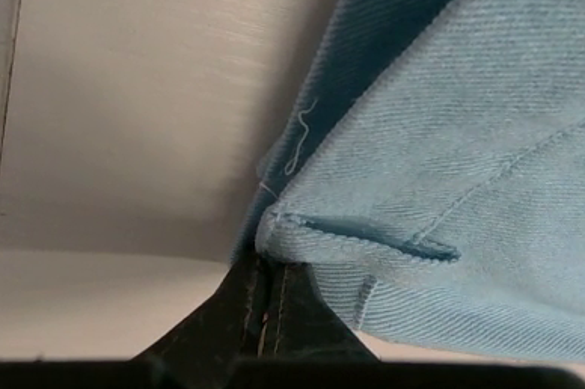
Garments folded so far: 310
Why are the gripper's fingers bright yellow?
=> They aren't yellow; the gripper's fingers are dark, close to black.
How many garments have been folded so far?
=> 310 garments
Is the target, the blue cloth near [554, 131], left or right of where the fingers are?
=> I'd say right.
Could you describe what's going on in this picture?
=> A dark gripper at the bottom of the view is closed at the edge of a piece of light blue ribbed fabric. The fabric has stitched seams, a folded-over edge and a loose thread, and it lies over a plain pale surface.
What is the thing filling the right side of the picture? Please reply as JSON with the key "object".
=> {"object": "light blue ribbed fabric"}
